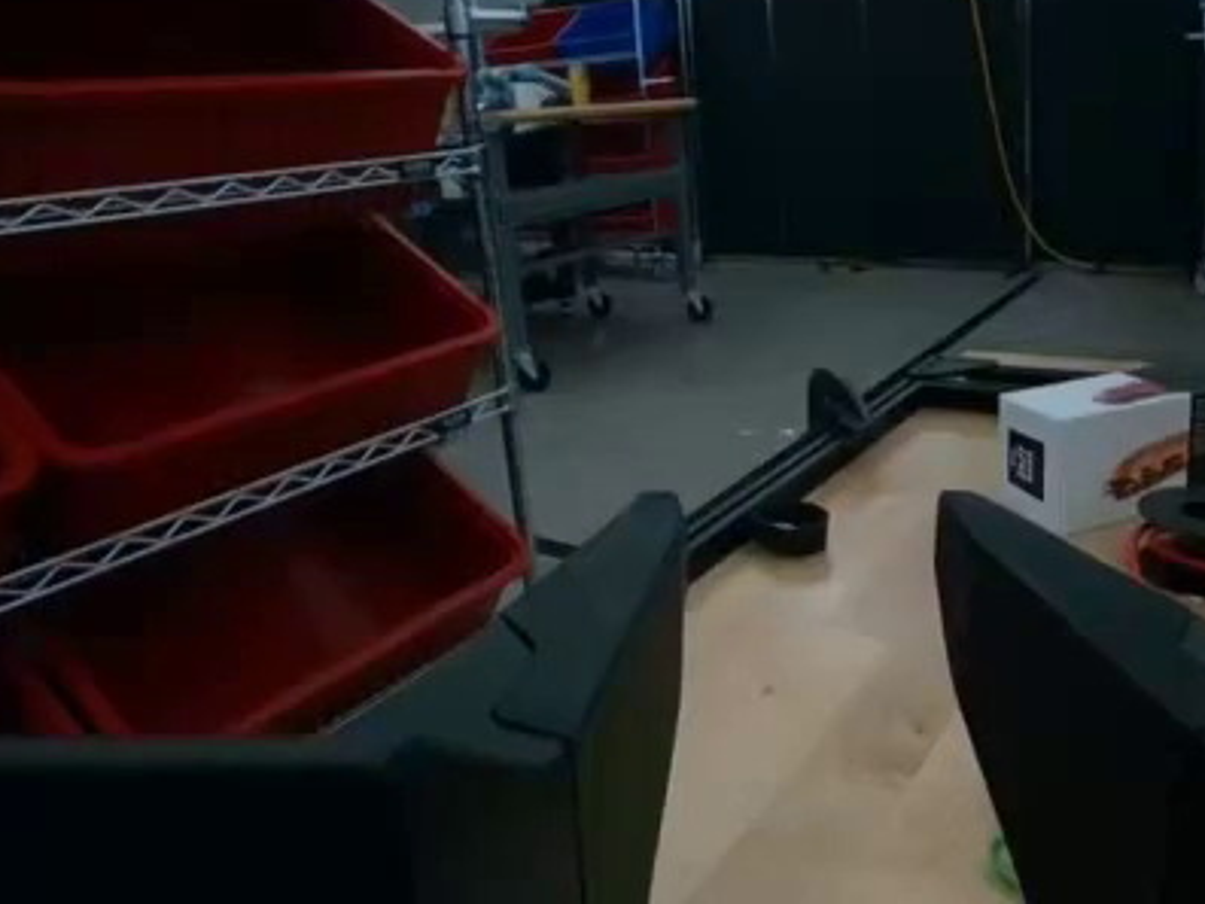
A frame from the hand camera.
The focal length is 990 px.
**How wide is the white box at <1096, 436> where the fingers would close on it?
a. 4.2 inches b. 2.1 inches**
a. 4.2 inches

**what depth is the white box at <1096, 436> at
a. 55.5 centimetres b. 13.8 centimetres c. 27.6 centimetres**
a. 55.5 centimetres

